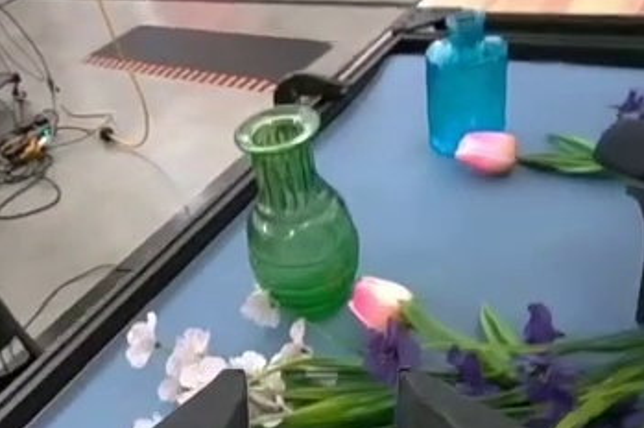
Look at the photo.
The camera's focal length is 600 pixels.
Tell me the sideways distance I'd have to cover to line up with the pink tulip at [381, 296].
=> 5.8 cm to the right
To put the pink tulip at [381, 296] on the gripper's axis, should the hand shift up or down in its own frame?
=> down
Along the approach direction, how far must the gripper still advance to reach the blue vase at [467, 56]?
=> 40.0 cm
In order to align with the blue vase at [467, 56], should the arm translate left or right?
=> right
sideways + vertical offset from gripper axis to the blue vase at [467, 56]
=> 14.3 cm to the right / 6.8 cm up
